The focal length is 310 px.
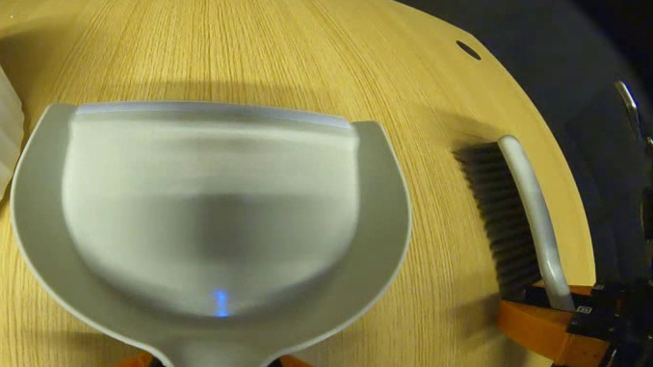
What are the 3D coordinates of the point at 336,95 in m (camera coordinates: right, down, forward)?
(0.014, -0.089, 0.268)

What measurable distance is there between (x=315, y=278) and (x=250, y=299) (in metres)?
0.04

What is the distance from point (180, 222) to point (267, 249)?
0.170 feet

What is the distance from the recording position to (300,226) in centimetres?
17.6

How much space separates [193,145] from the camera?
16.5 cm

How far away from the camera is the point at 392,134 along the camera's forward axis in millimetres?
272

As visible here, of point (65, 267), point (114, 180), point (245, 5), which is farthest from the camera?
point (245, 5)

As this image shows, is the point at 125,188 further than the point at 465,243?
No

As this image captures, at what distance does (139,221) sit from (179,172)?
3.9cm

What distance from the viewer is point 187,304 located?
5.07 inches

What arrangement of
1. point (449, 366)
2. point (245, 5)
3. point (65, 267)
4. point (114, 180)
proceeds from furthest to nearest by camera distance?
1. point (245, 5)
2. point (449, 366)
3. point (114, 180)
4. point (65, 267)

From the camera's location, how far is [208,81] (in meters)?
0.22

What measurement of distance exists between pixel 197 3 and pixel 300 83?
18.8cm

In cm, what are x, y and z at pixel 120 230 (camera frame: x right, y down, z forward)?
(-10.8, 2.6, 13.3)

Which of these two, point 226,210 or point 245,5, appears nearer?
point 226,210

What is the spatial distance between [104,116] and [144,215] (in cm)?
7.6

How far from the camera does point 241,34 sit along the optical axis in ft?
0.89

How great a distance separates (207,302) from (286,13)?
36.6cm

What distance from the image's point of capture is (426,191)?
256 mm

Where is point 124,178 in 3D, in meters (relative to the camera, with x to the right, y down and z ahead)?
(-0.111, -0.007, 0.144)

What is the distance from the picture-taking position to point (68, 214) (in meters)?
0.12

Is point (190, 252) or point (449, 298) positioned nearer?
point (190, 252)

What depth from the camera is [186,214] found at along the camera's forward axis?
0.501ft
